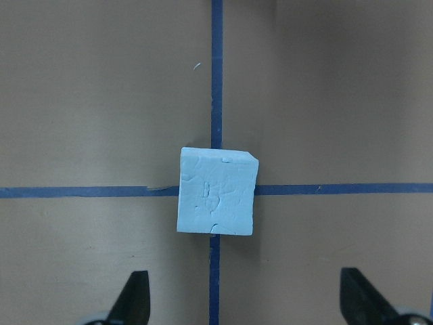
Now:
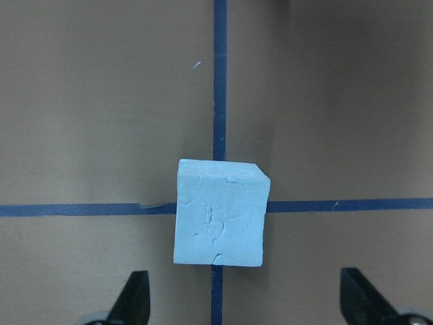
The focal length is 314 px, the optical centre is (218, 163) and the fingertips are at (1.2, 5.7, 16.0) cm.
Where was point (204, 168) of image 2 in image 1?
[203, 152]
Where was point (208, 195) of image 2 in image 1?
[206, 173]
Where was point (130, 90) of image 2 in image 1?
[139, 87]
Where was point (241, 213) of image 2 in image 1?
[234, 189]
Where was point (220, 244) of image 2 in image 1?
[216, 216]
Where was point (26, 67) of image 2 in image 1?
[51, 66]
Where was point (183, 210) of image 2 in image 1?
[185, 186]
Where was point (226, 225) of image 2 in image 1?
[221, 199]
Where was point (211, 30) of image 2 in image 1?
[209, 36]
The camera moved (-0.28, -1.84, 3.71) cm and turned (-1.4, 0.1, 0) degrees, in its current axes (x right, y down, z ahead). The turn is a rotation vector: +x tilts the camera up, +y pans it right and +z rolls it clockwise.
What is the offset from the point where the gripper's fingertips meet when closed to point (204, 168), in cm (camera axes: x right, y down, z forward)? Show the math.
Match in image 1: (203, 152)
Lens distortion: small
With the camera's turn undone = (203, 152) rotated by (1.4, -0.1, 0) degrees = (202, 144)
Parallax in y = 144 - 168 = -24 px
Pixels from centre = 144 - 163 = -19 px
Depth = (focal length * move down - pixels from centre * move ahead) / parallax = (314 * (-1.84) - (-19) * 3.71) / (-24) = (-577.76 - (-70.49)) / (-24) = -507.27 / (-24) = 21.1 cm
Right of the camera = (x - centre x) * depth / focal length = (204 - 218) * 21.1 / 314 = -0.9 cm
Down from the camera = (y - centre y) * depth / focal length = (168 - 163) * 21.1 / 314 = 0.3 cm
From the fingertips = (right, down, depth) - fingertips = (-0.9, 0.3, 21.1) - (1.2, 5.7, 16.0) = (-2.1, -5.4, 5.1) cm
Between the fingers? no
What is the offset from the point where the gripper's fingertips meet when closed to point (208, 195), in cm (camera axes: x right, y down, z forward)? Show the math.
Match in image 1: (206, 173)
Lens distortion: small
With the camera's turn undone = (206, 173) rotated by (1.4, -0.1, 0) degrees = (205, 165)
Parallax in y = 165 - 195 = -30 px
Pixels from centre = 165 - 163 = 2 px
Depth = (focal length * move down - pixels from centre * move ahead) / parallax = (314 * (-1.84) - 2 * 3.71) / (-30) = (-577.76 - 7.42) / (-30) = -585.18 / (-30) = 19.5 cm
Right of the camera = (x - centre x) * depth / focal length = (208 - 218) * 19.5 / 314 = -0.6 cm
Down from the camera = (y - centre y) * depth / focal length = (195 - 163) * 19.5 / 314 = 2.0 cm
From the fingertips = (right, down, depth) - fingertips = (-0.6, 2.0, 19.5) - (1.2, 5.7, 16.0) = (-1.8, -3.7, 3.5) cm
Between the fingers? no
